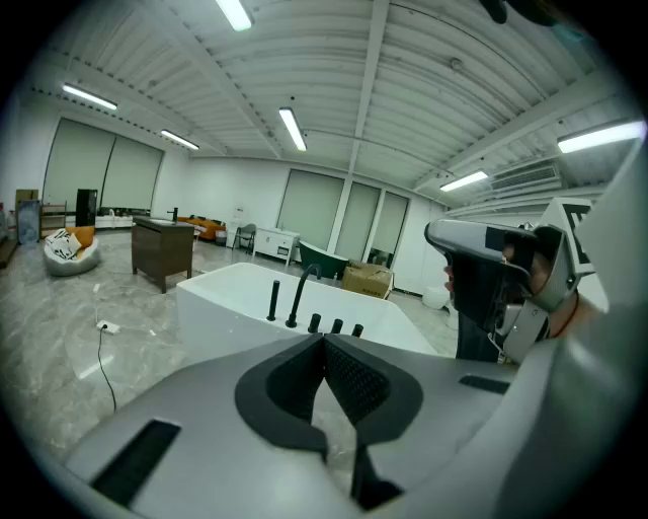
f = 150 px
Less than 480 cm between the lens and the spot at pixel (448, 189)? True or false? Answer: true
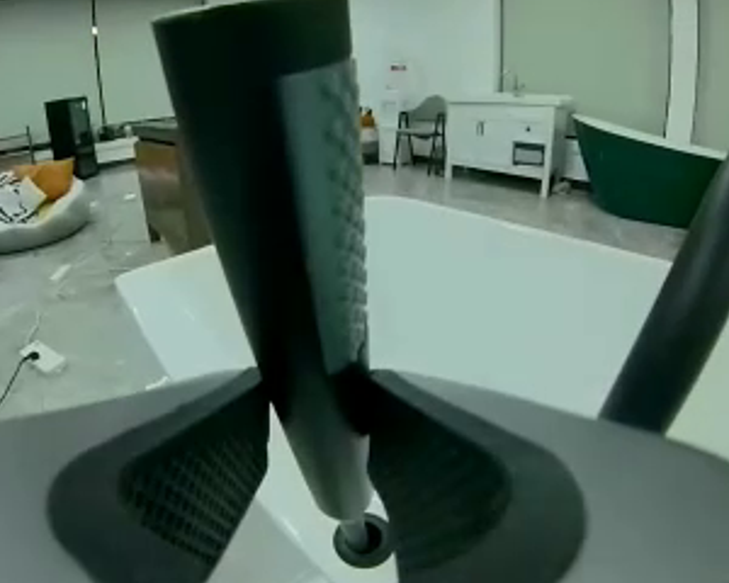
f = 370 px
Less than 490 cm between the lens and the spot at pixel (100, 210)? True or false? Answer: true
